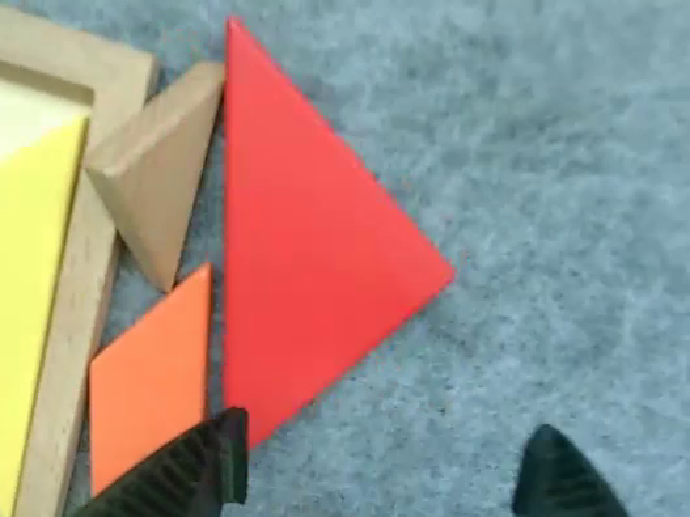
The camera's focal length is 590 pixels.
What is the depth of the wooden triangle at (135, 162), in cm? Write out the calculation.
Real size ≈ 2.1 cm
Edges: (93, 152), (199, 179)
Size in pixels = √((199 − 93)² + (179 − 152)²) = 109 px
Depth = focal length × real size / size in pixels = 590 × 2.1 / 109 = 11.4 cm
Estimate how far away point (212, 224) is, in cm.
12.7
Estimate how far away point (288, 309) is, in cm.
12.4
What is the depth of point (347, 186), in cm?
11.7
